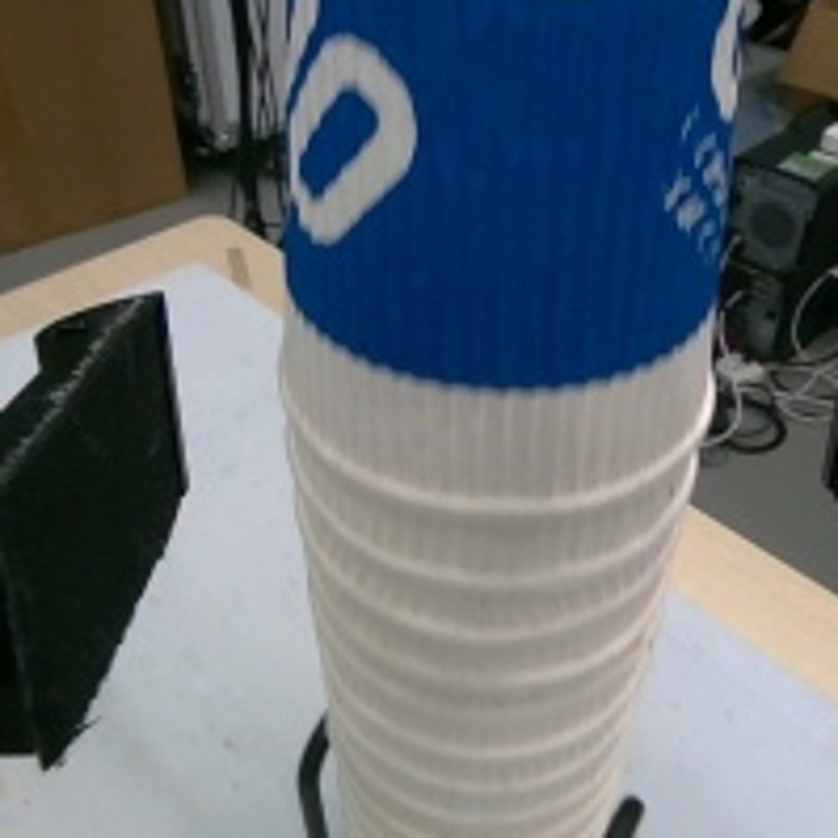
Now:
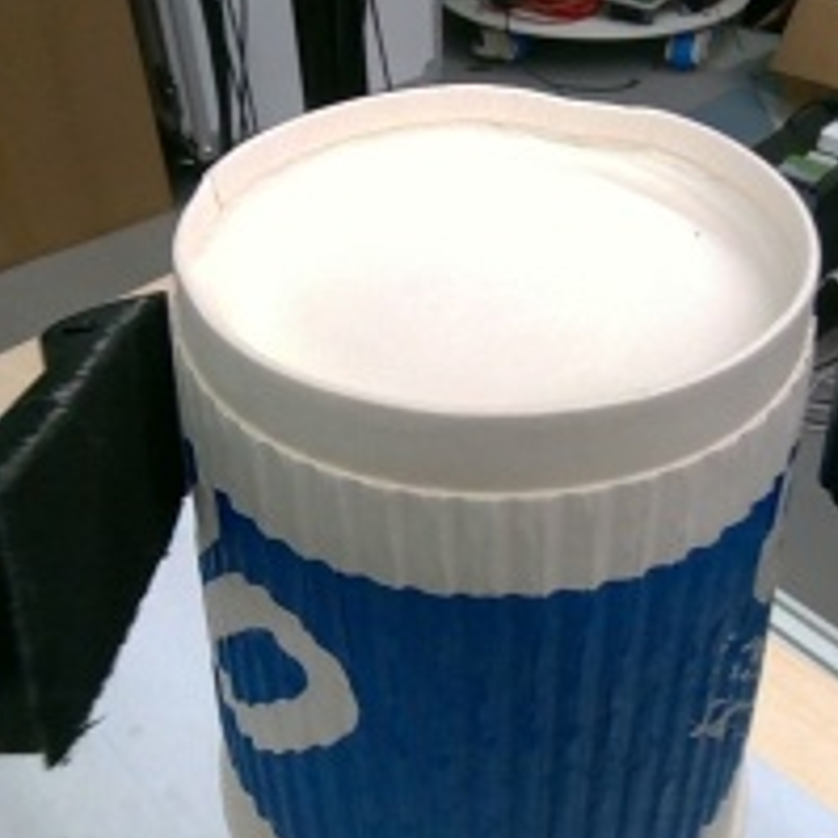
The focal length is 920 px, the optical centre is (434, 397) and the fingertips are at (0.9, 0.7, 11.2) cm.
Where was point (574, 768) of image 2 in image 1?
[567, 203]
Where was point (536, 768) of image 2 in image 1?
[570, 199]
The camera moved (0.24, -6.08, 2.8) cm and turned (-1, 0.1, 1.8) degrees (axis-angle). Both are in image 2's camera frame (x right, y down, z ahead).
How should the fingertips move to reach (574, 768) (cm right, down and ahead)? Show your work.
In image 1: (567, 203)
Lens distortion: small
Corrected for the turn = (567, 203) rotated by (1, -0.1, -1.8) degrees = (559, 182)
Shift in y = 182 - 768 = -586 px
Pixels from centre = 182 - 397 = -215 px
Depth = (focal length * move down - pixels from centre * move ahead) / shift = (920 * (-6.08) - (-215) * 2.8) / (-586) = (-5593.6 - (-602)) / (-586) = -4991.6 / (-586) = 8.5 cm
Right of the camera = (x - centre x) * depth / focal length = (574 - 434) * 8.5 / 920 = 1.3 cm
Down from the camera = (y - centre y) * depth / focal length = (768 - 397) * 8.5 / 920 = 3.4 cm
From the fingertips = (right, down, depth) - fingertips = (1.3, 3.4, 8.5) - (0.9, 0.7, 11.2) = (0.4, 2.7, -2.7) cm
Between the fingers? no
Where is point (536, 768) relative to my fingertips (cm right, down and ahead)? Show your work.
In image 1: (570, 199)
Lens distortion: small
Corrected for the turn = (570, 199) rotated by (1, -0.1, -1.8) degrees = (562, 178)
Shift in y = 178 - 768 = -590 px
Pixels from centre = 178 - 397 = -219 px
Depth = (focal length * move down - pixels from centre * move ahead) / shift = (920 * (-6.08) - (-219) * 2.8) / (-590) = (-5593.6 - (-613.2)) / (-590) = -4980.4 / (-590) = 8.4 cm
Right of the camera = (x - centre x) * depth / focal length = (536 - 434) * 8.4 / 920 = 0.9 cm
Down from the camera = (y - centre y) * depth / focal length = (768 - 397) * 8.4 / 920 = 3.4 cm
From the fingertips = (right, down, depth) - fingertips = (0.9, 3.4, 8.4) - (0.9, 0.7, 11.2) = (0.0, 2.7, -2.8) cm
Between the fingers? maybe
